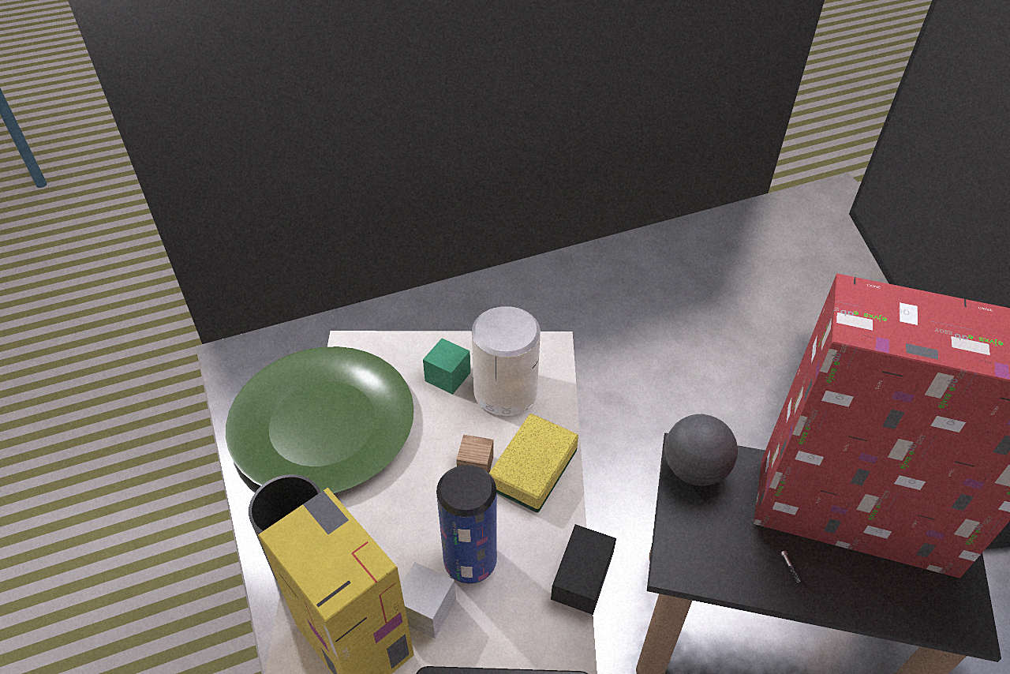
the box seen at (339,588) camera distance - 0.64 metres
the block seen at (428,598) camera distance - 0.77 metres
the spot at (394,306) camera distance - 1.08 metres
